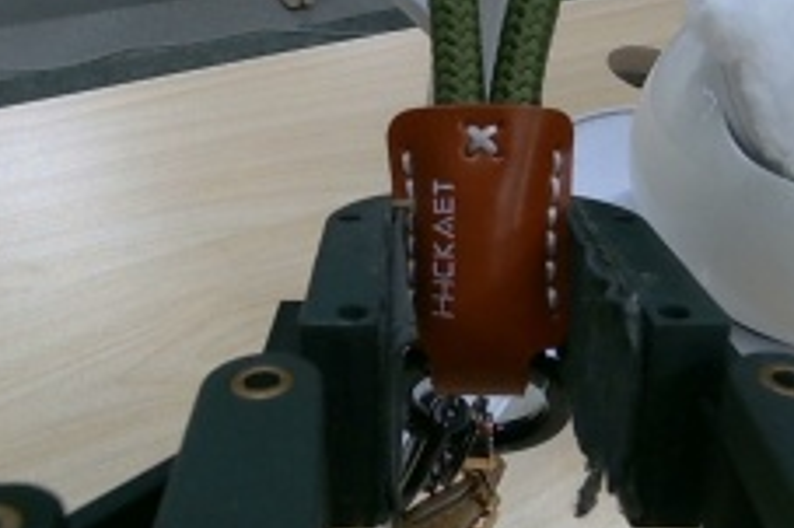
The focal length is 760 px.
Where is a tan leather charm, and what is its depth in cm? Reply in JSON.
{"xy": [477, 155], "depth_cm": 9.7}
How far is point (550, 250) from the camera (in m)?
0.102
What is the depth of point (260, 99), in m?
0.366
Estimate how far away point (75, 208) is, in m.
0.298
